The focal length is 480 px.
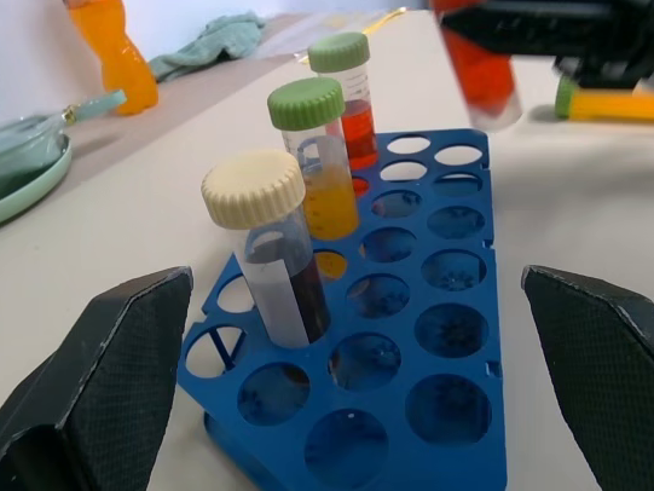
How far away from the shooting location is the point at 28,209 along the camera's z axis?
447 mm

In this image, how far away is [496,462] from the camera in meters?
0.138

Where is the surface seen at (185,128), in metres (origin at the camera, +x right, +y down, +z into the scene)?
(-0.160, -0.132, 0.534)

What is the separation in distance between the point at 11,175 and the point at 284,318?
0.386 m

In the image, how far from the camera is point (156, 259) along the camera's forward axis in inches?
13.18

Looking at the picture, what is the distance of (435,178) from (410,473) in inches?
6.76

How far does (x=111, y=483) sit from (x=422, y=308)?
14.4 cm

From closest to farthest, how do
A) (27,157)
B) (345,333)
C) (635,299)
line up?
(635,299) → (345,333) → (27,157)

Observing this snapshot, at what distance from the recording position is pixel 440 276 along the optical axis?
216mm

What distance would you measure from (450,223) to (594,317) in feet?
0.550

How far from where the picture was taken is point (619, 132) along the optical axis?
1.185ft

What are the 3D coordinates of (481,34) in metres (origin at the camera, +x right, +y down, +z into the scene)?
(0.070, -0.096, 0.217)

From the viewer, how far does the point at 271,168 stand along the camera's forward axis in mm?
157

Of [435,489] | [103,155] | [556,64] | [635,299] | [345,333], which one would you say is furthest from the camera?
[103,155]

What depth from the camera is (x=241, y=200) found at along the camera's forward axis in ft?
0.484

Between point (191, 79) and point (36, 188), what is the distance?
317 millimetres

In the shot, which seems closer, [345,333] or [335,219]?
[345,333]

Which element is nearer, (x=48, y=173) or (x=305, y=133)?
(x=305, y=133)

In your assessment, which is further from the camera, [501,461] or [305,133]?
[305,133]

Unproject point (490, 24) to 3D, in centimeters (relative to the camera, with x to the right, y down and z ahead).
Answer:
(7.3, -9.9, 21.3)

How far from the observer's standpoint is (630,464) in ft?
0.230

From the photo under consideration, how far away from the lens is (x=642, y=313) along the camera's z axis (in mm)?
72

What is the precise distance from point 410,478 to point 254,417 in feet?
0.201
